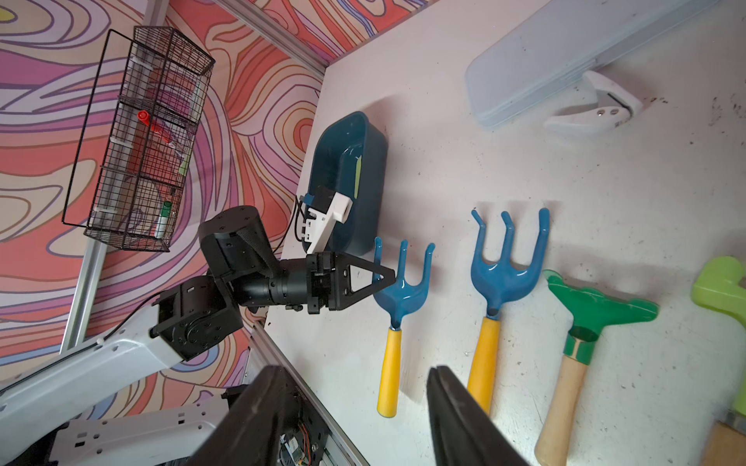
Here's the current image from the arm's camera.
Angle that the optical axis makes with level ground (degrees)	43 degrees
